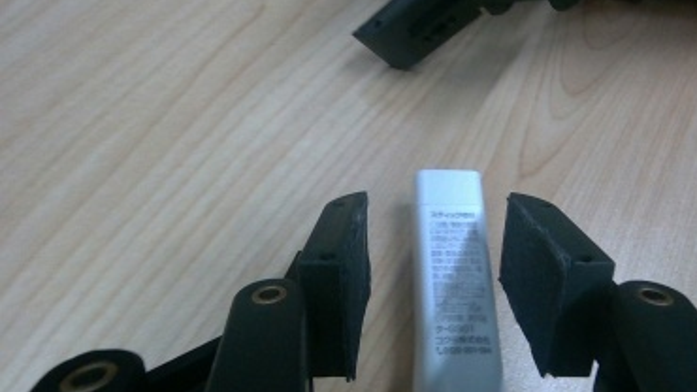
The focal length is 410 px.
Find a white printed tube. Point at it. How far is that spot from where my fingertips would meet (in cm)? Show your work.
Where the fingertips would meet: at (434, 242), depth ≈ 11.4 cm
White printed tube: at (456, 300), depth ≈ 8.9 cm
Ahead = object depth - fingertip depth = 8.9 - 11.4 = -2.5 cm
Right of the fingertips ≈ 0.3 cm
Down from the fingertips ≈ 1.1 cm
Straight-line distance = sqrt(ahead^2 + right^2 + down^2) = sqrt((-2.5)^2 + 0.3^2 + 1.1^2) = 2.7 cm
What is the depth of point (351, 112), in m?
0.151
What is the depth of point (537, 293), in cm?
8.1
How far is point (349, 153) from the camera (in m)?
0.144
